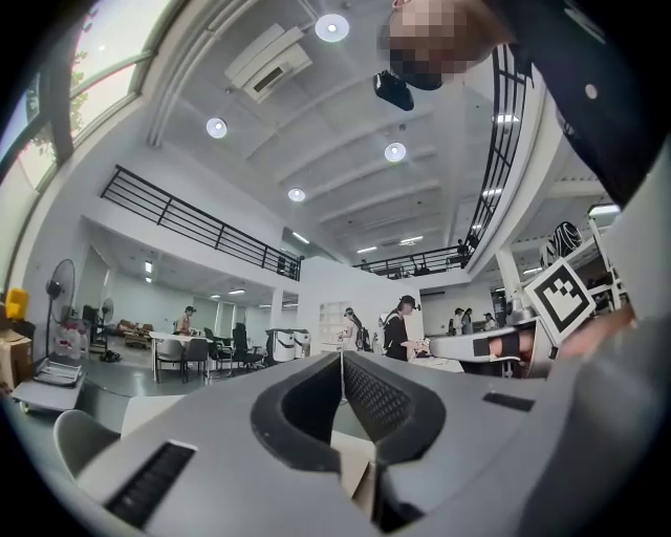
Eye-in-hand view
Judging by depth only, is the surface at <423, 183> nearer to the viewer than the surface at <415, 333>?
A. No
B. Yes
A
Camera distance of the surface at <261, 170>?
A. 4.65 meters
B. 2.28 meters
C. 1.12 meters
A
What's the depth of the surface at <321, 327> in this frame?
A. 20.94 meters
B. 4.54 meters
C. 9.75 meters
B
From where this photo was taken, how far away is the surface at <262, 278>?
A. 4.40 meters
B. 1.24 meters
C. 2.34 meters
A
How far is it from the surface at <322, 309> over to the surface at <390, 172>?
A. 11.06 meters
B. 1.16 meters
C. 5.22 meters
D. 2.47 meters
C
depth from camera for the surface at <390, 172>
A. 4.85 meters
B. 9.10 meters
A
